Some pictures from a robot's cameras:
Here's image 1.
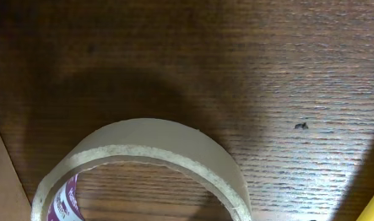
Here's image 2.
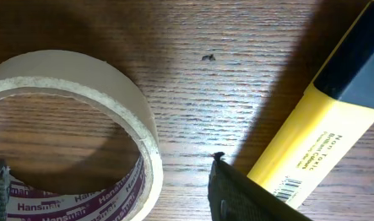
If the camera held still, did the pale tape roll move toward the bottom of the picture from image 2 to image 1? yes
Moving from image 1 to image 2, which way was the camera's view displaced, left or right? right
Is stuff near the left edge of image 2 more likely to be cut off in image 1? no
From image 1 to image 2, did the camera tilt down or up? down
